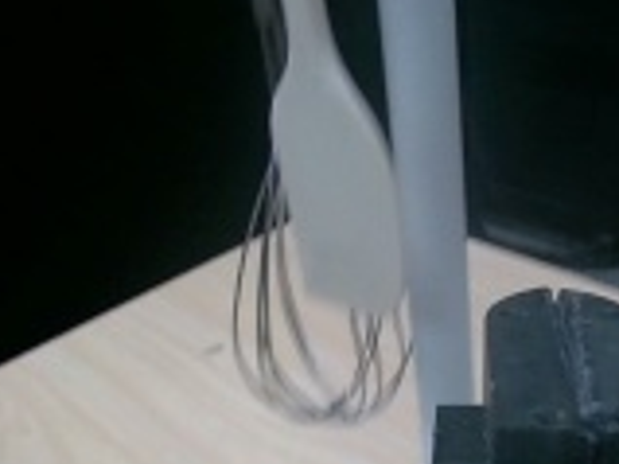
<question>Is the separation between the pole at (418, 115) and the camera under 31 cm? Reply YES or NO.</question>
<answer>YES</answer>
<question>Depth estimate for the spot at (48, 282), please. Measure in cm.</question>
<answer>147.1 cm</answer>
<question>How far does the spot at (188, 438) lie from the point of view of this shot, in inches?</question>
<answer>20.6 in</answer>
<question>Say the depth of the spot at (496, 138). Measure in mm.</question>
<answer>1762 mm</answer>
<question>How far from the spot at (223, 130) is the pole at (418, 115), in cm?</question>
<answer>139.0 cm</answer>
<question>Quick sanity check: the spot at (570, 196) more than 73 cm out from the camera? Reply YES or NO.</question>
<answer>YES</answer>
